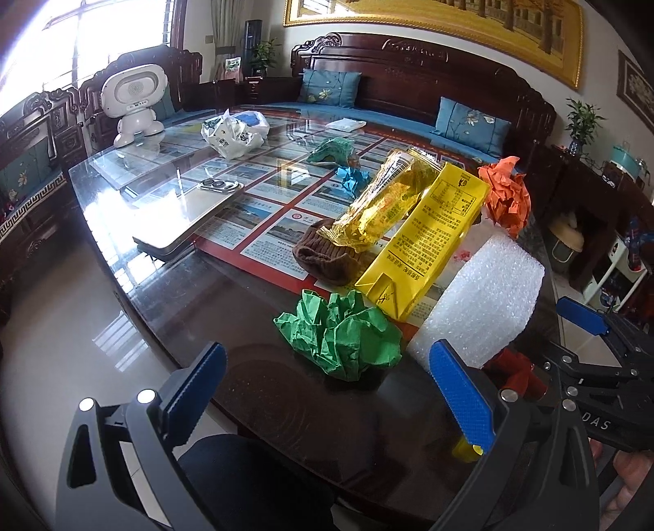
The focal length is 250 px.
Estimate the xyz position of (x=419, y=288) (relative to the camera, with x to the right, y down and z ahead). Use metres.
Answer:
(0.057, 0.010, 0.152)

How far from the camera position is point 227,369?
0.507ft

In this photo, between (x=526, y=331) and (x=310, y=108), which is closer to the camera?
(x=526, y=331)

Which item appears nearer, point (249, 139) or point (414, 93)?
point (249, 139)

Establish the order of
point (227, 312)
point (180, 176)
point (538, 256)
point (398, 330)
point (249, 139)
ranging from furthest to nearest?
1. point (249, 139)
2. point (180, 176)
3. point (538, 256)
4. point (227, 312)
5. point (398, 330)

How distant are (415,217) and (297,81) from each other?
213.0 cm

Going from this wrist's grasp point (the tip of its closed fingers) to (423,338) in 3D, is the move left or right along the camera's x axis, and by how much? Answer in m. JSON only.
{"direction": "right", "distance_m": 0.061}

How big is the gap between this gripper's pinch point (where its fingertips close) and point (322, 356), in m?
0.020

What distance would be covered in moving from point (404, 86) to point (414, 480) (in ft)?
6.601

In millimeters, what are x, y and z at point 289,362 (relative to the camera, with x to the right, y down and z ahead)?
(-27, 62, 165)

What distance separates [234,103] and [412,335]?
6.353 feet

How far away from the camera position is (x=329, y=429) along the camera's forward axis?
0.133 metres

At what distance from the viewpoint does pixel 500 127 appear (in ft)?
3.655

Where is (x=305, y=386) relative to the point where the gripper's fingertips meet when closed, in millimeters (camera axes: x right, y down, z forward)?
(-15, 40, 22)

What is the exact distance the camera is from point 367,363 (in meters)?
0.141

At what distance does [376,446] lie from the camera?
0.126 metres

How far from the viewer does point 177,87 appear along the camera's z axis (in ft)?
4.396

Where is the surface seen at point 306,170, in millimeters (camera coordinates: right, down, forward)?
(-37, -172, 397)

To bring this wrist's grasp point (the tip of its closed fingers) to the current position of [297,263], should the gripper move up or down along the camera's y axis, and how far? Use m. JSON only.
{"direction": "up", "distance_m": 0.043}

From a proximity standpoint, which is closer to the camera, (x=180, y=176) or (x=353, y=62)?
(x=180, y=176)

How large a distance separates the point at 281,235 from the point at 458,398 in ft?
0.748

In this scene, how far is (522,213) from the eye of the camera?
0.474ft

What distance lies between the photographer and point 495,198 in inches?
6.28

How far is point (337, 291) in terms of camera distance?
0.214m

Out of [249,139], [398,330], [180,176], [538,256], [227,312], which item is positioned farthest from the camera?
[249,139]

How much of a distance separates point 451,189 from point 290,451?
203 millimetres

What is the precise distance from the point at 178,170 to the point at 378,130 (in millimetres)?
620
